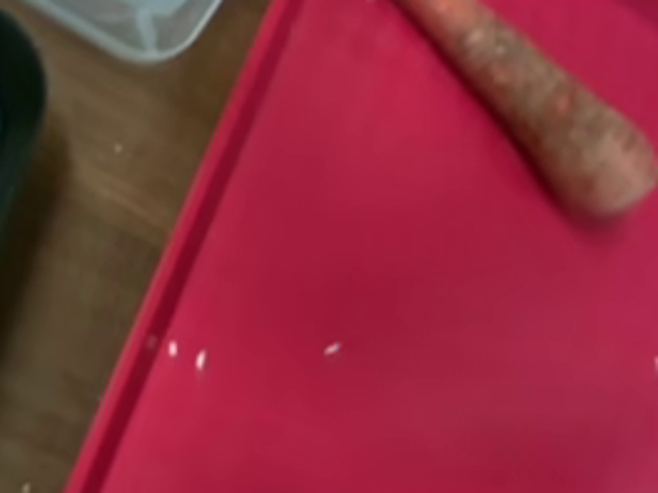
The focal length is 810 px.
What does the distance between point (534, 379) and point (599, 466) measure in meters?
0.051

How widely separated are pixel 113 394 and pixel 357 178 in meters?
0.131

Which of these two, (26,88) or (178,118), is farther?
(178,118)

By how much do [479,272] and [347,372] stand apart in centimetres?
7.5

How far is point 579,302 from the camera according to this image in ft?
1.239

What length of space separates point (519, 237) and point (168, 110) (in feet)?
0.530

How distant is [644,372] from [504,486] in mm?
91

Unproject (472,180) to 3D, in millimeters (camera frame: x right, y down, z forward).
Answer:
(57, -27, 357)

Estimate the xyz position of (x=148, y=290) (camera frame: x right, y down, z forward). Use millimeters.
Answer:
(-64, 15, 281)

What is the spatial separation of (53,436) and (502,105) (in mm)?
223

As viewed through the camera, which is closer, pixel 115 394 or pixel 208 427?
pixel 115 394

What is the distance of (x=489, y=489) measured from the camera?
1.130ft

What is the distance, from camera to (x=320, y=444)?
0.310 metres

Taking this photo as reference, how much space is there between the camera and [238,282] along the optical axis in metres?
0.302

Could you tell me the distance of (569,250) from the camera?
378mm

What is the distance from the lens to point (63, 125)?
0.910ft

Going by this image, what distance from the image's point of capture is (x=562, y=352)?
1.215 ft

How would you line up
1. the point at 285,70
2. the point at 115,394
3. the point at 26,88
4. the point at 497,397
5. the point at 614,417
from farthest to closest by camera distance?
1. the point at 614,417
2. the point at 497,397
3. the point at 285,70
4. the point at 115,394
5. the point at 26,88

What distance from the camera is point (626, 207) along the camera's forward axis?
0.360 m

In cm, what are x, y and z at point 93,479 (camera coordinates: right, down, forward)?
(-8.0, 8.0, 26.4)

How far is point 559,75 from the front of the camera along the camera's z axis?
34.7cm

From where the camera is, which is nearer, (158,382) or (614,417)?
(158,382)

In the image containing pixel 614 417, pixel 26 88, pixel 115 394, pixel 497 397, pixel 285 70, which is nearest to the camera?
pixel 26 88
